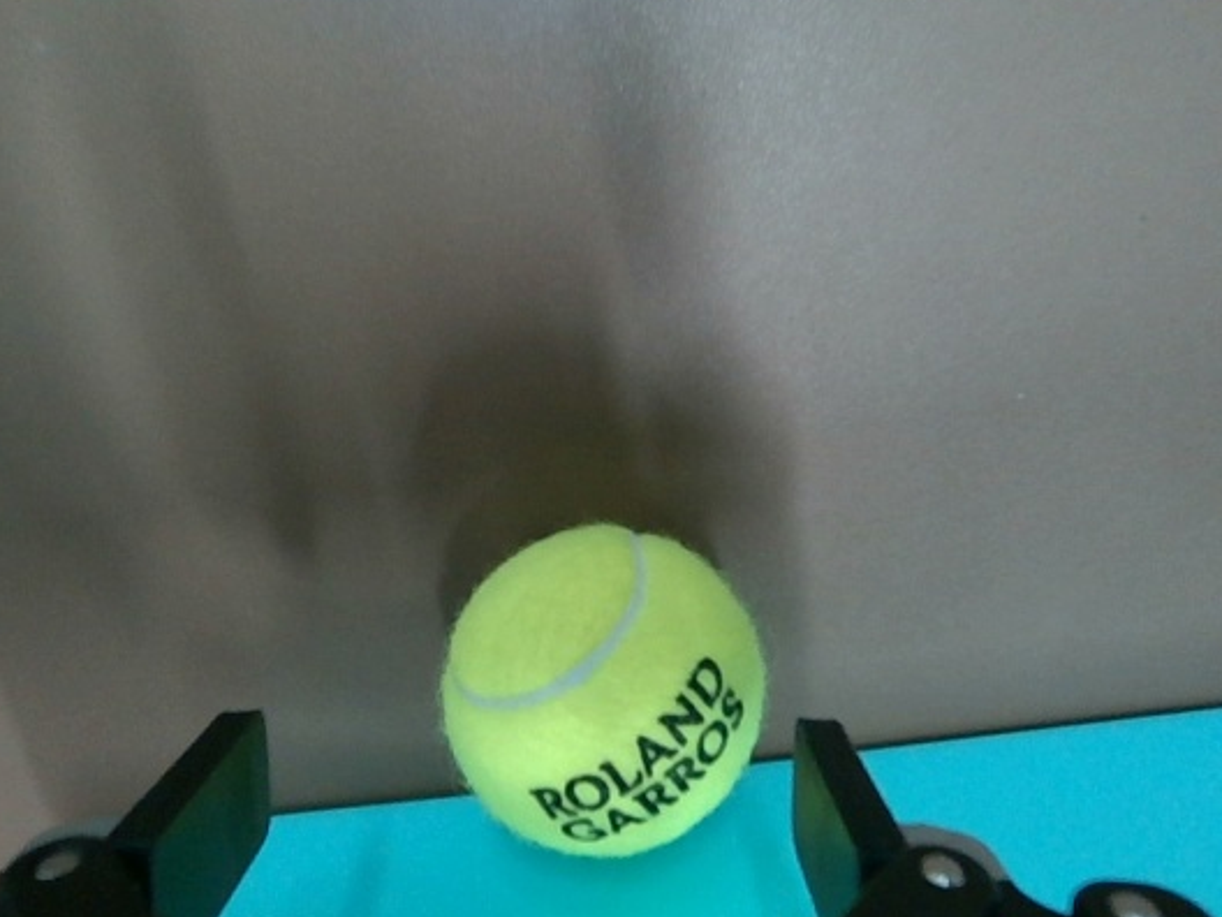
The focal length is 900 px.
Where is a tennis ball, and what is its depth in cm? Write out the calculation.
Pixel: (605, 677)
Edges: (565, 852), (639, 536)
Span in pixels = √((639 - 565)² + (852 - 536)²) = 325 px
Actual span ≈ 6.2 cm
Distance from the camera = focal length · actual span / span in pixels = 900 · 6.2 / 325 = 17.2 cm
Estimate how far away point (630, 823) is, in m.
0.17
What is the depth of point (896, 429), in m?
0.21
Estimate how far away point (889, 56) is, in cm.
18.4
